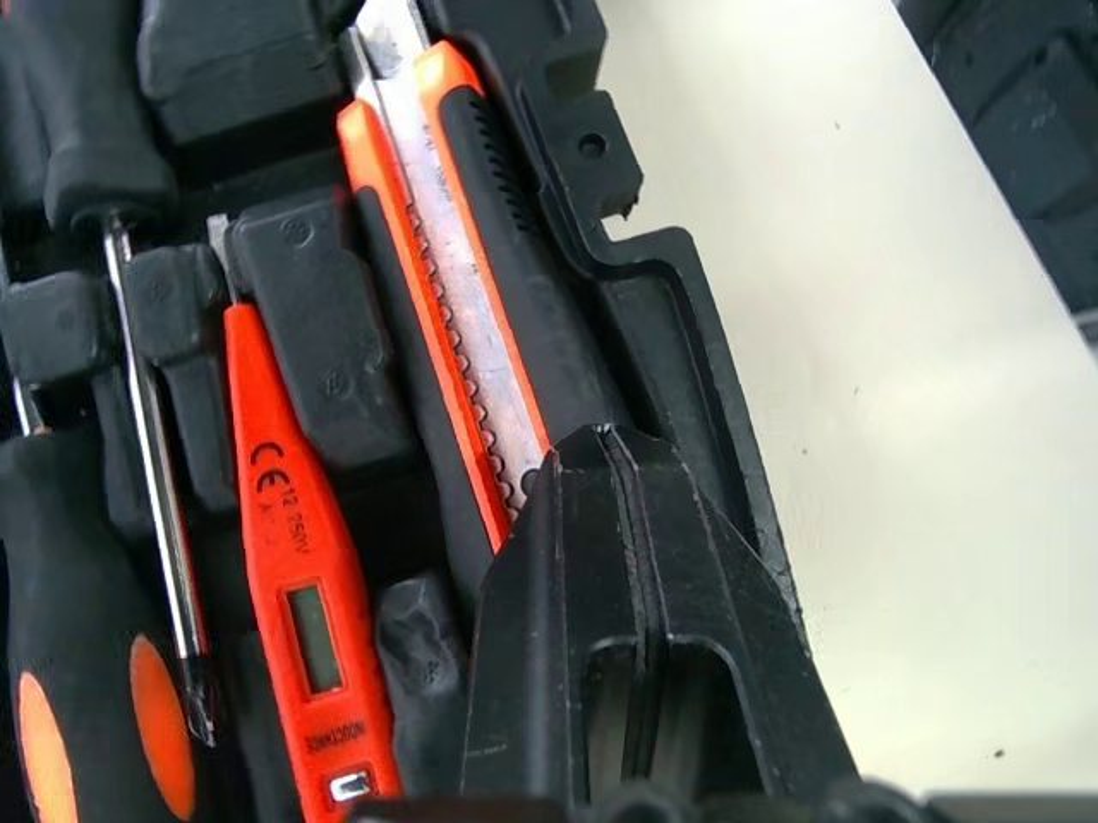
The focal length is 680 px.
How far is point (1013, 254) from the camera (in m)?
0.133
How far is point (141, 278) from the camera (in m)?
0.113
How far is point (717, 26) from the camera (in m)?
0.144
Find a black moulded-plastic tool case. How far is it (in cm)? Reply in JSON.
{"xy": [246, 86], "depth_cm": 12.4}
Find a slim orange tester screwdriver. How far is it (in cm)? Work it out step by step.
Pixel: (306, 583)
Edges: (247, 571), (352, 546)
Size in pixels = √((352 − 247)² + (571 − 546)²) = 108 px
Real size ≈ 1.6 cm
Depth = focal length × real size ÷ size in pixels = 680 × 1.6 ÷ 108 = 10.1 cm
